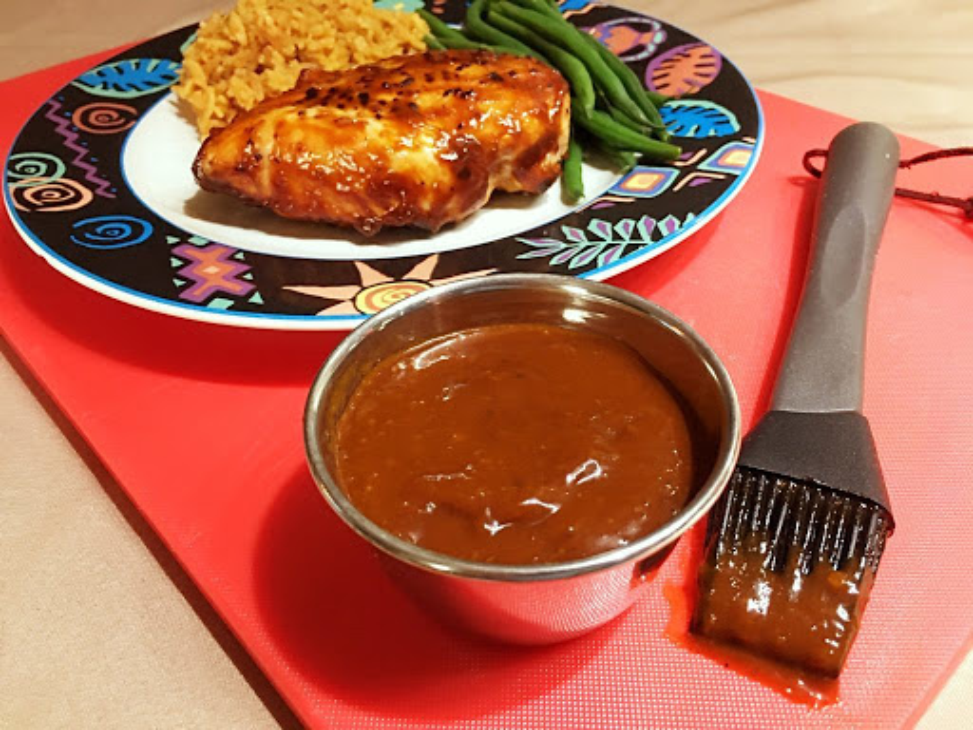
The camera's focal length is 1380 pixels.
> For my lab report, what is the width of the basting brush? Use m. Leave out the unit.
0.036
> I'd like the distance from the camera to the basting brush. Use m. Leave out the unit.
0.379
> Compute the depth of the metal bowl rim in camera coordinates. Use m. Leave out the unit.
0.323
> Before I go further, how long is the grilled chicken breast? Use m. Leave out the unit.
0.135
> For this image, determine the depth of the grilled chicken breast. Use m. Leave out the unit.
0.487
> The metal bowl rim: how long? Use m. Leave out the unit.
0.104
